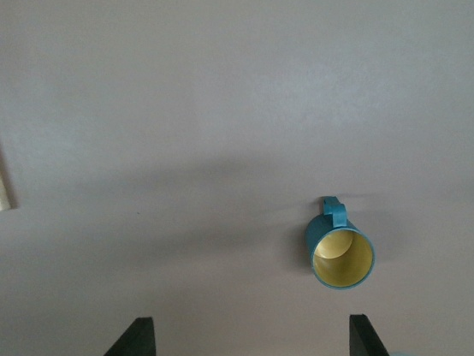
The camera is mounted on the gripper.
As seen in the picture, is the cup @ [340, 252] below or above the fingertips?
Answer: above
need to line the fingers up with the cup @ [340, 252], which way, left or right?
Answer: right
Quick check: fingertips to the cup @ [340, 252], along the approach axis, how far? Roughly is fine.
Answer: 34 cm
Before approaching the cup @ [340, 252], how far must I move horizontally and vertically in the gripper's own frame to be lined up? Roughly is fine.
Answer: right: 11 cm, down: 6 cm
